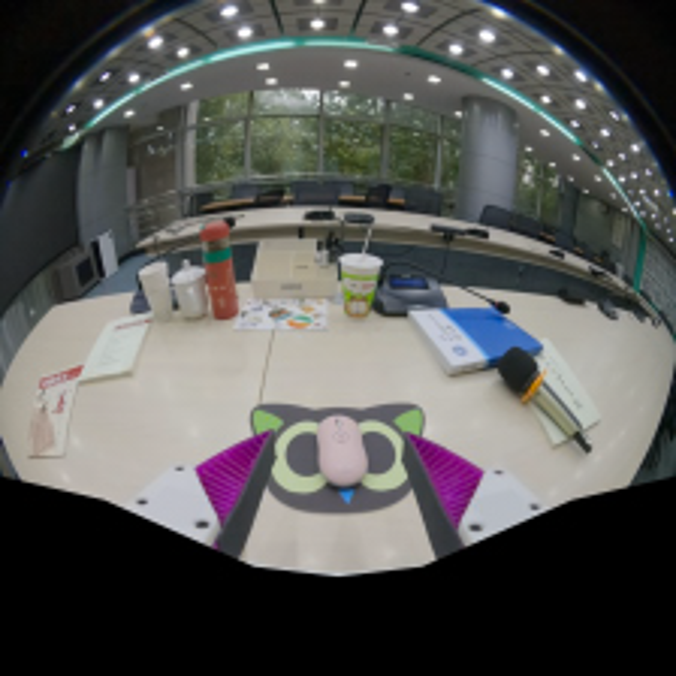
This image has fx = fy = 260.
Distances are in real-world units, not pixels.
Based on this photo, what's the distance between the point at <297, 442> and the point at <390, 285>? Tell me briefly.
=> Roughly 46.5 cm.
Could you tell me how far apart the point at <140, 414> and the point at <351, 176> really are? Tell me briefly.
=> Looks like 532.0 cm.
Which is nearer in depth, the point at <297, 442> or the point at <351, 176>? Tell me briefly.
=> That would be the point at <297, 442>.
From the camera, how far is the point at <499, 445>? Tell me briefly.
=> 32.0 cm from the camera.
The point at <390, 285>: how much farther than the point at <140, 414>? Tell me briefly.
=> The gap is 32.9 cm.
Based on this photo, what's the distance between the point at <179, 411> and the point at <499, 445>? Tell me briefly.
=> Estimated: 49.7 cm.
